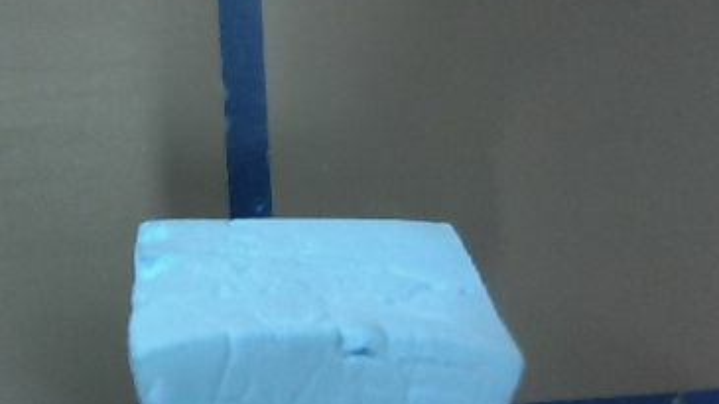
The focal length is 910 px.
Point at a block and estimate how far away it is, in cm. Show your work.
Location: (322, 361)
Edges: (138, 396), (511, 396)
Span in the image = 511 - 138 = 373 px
Physical span ~ 5.3 cm
Distance from the camera = focal length * physical span / span in the image = 910 * 5.3 / 373 = 12.9 cm
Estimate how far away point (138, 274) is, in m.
0.151
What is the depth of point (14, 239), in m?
0.210
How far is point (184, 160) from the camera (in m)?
0.208
